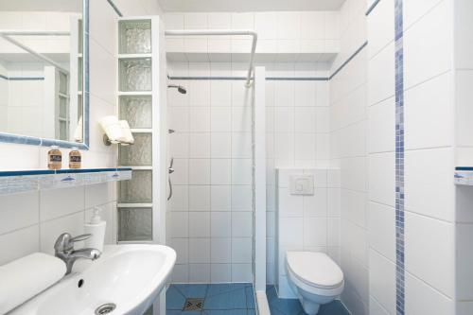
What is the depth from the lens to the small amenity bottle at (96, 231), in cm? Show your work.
Edge pixels: (98, 207), (93, 248)
Physical size parallel to the image plane ≈ 17.0 cm
Size in the image = √((98 - 93)² + (248 - 207)²) = 41 px
Focal length ≈ 220 px
Depth = focal length × physical size / size in the image = 220 × 17.0 / 41 = 91.2 cm
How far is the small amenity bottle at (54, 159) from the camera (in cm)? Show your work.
Edge pixels: (54, 145), (54, 170)
Physical size parallel to the image plane ≈ 8.1 cm
Size in the image = 170 - 145 = 25 px
Depth = focal length × physical size / size in the image = 220 × 8.1 / 25 = 71.3 cm
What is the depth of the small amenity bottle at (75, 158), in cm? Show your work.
Edge pixels: (75, 149), (75, 169)
Physical size parallel to the image plane ≈ 7.4 cm
Size in the image = 169 - 149 = 20 px
Depth = focal length × physical size / size in the image = 220 × 7.4 / 20 = 81.4 cm
